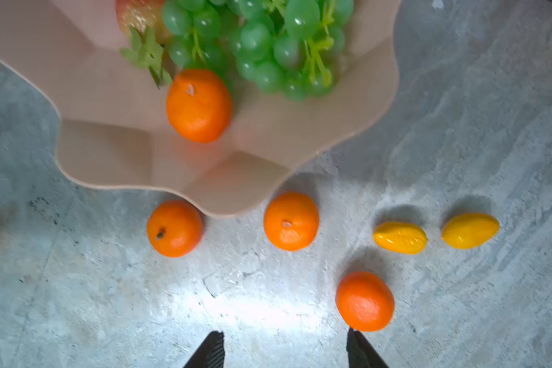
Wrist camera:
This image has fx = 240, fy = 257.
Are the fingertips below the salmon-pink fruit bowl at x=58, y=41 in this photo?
Yes.
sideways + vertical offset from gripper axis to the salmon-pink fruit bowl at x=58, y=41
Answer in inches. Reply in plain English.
Aligning the claw with the salmon-pink fruit bowl at x=58, y=41 in gripper coordinates takes 5.7 inches to the left and 4.3 inches up.
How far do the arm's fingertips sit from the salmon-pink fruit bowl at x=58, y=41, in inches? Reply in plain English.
Measured from the fingertips, the salmon-pink fruit bowl at x=58, y=41 is 8.6 inches away.
